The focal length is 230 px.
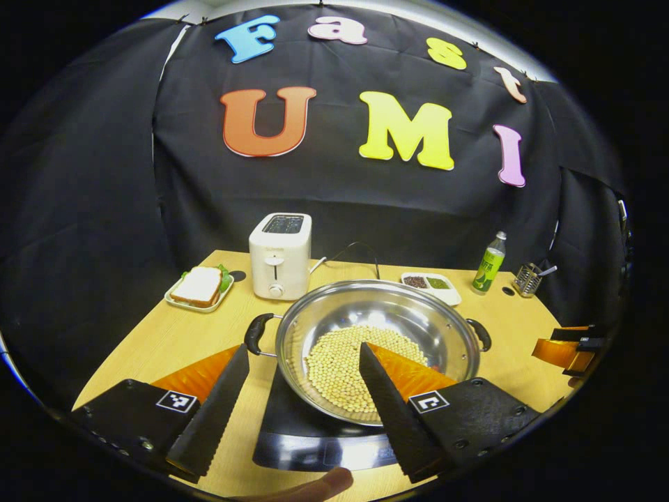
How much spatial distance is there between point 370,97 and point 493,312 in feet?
2.508

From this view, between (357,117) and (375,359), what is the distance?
68.5 cm

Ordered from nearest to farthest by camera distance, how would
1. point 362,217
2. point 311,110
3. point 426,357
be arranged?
1. point 426,357
2. point 311,110
3. point 362,217

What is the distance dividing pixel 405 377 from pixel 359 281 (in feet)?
0.813

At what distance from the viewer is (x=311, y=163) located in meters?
0.615

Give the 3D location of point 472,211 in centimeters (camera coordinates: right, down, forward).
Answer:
(51.9, -16.6, 70.4)

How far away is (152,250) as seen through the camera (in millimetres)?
577

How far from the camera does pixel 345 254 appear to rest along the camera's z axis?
29.00 inches

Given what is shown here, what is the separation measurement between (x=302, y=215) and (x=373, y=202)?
0.240 metres

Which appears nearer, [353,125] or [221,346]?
[221,346]

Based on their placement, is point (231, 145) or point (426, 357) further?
point (231, 145)

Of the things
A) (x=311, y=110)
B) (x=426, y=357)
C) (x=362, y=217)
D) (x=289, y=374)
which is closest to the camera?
(x=289, y=374)

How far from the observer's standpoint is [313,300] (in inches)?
11.79

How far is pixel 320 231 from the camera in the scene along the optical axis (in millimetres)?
708

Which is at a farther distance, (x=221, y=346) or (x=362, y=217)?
(x=362, y=217)

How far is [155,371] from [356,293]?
0.363m

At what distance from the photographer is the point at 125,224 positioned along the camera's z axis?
17.89 inches

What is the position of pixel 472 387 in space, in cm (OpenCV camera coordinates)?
(6.8, 7.1, 7.0)

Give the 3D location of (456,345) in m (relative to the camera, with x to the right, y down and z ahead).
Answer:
(0.183, 0.153, 0.263)

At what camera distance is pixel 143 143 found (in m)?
0.424

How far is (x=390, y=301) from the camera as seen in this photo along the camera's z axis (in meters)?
0.350

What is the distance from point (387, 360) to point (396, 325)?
0.238m

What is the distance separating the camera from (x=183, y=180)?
0.579 m
